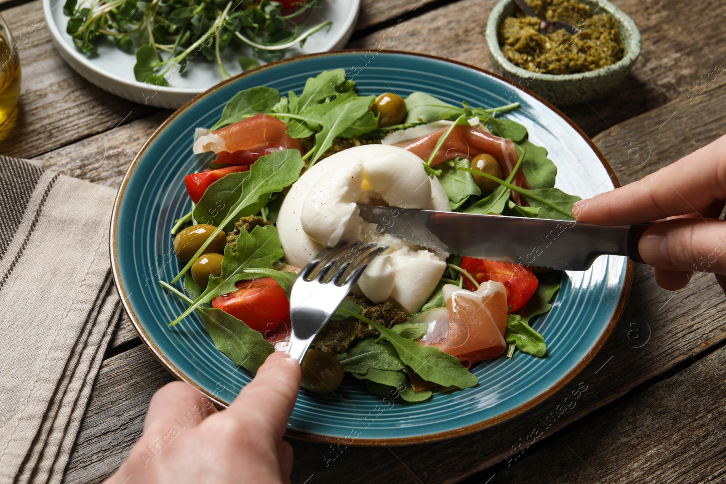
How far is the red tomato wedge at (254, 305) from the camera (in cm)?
61.5
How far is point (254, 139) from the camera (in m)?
0.661
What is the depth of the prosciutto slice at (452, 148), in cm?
66.8
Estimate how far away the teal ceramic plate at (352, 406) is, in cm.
62.1
